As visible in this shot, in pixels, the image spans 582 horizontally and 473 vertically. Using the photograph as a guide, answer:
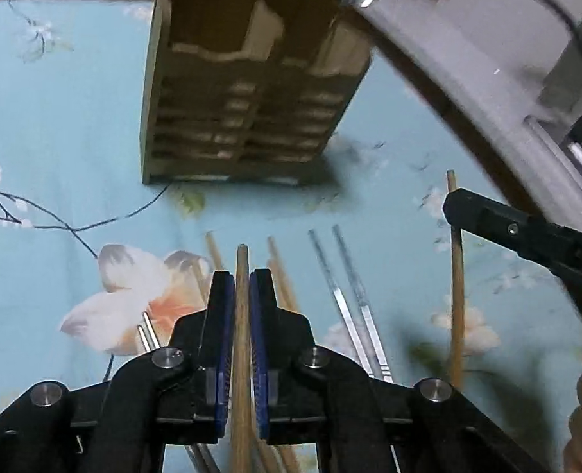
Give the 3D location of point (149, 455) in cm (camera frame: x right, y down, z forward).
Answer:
(-2.3, 4.0, 6.0)

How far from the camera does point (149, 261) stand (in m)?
0.250

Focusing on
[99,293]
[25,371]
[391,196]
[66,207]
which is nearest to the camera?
[25,371]

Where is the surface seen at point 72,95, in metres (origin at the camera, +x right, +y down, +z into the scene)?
(-0.201, -0.127, 0.309)

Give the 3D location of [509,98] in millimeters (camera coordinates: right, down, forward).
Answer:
(411, -233, 616)

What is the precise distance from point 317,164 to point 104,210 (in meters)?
0.203

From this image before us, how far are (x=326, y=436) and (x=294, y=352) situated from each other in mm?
24

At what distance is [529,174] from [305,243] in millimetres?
363

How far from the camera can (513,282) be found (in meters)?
0.384

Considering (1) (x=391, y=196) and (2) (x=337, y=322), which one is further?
(1) (x=391, y=196)

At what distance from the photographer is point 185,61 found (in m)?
0.213

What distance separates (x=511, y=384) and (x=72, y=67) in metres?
0.521

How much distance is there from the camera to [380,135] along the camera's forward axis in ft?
1.482

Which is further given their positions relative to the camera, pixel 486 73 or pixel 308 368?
pixel 486 73

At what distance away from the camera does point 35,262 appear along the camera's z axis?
21.4 centimetres

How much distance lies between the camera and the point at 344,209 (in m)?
0.352

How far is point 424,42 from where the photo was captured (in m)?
0.609

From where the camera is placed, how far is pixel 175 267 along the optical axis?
256mm

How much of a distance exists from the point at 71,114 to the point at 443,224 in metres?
0.377

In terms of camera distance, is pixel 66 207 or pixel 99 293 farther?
pixel 66 207

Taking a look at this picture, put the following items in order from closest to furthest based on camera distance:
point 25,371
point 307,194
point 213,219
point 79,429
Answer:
point 79,429
point 25,371
point 213,219
point 307,194

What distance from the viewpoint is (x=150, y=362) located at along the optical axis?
8.1cm

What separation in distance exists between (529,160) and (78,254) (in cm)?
53.5
